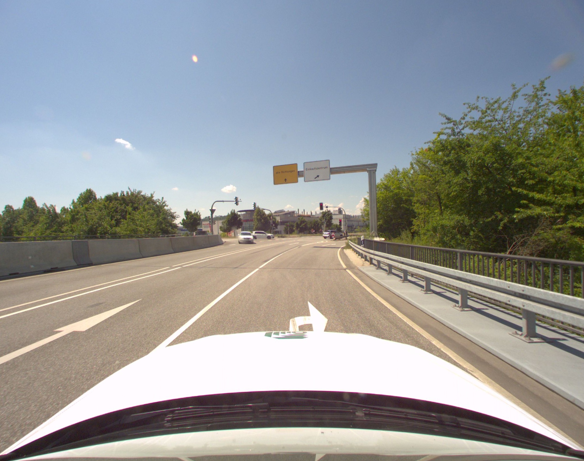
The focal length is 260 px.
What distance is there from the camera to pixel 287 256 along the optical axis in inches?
659

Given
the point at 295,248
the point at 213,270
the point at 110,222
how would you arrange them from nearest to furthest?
1. the point at 213,270
2. the point at 110,222
3. the point at 295,248

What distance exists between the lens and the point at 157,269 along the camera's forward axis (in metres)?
10.9

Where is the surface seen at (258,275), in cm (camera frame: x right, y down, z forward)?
(-125, 162, 936)

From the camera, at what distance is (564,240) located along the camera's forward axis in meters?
12.6

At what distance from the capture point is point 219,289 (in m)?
7.01

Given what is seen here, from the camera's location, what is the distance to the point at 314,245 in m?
29.8

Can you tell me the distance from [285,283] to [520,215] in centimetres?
1105

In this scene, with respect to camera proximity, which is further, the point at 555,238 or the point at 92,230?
the point at 92,230

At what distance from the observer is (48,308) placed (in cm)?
509

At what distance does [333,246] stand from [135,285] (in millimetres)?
22557

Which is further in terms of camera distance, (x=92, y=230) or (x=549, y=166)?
(x=92, y=230)

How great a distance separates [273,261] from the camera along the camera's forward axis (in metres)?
14.0

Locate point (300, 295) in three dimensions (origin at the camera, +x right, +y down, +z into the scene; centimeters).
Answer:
(21, 161, 652)

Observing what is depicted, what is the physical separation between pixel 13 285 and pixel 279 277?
7905 millimetres

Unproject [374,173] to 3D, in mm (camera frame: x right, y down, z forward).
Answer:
(7844, -5337, 25314)

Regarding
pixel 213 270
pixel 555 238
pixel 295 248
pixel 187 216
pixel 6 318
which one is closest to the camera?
pixel 6 318

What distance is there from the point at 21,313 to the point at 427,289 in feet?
27.8

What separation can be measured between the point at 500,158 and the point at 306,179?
53.0 feet

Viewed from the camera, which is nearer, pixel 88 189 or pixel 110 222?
pixel 110 222

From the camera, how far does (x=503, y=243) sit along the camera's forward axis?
14344 mm

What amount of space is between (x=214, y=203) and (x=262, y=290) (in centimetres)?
3058

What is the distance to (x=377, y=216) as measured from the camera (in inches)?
991
